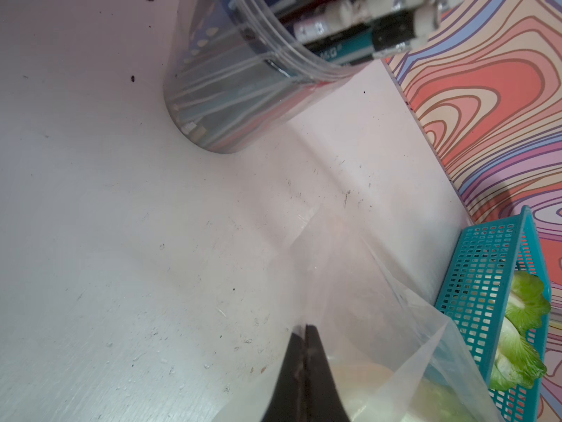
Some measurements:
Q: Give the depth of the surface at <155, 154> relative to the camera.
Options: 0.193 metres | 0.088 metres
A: 0.193 metres
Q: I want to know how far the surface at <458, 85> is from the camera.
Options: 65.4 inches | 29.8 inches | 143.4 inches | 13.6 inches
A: 13.6 inches
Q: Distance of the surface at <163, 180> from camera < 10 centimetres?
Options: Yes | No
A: No
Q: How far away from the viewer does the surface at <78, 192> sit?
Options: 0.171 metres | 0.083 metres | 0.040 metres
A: 0.171 metres
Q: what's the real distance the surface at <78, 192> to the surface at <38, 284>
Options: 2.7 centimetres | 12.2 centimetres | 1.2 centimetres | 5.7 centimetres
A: 5.7 centimetres
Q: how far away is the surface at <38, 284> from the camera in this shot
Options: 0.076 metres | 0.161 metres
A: 0.161 metres
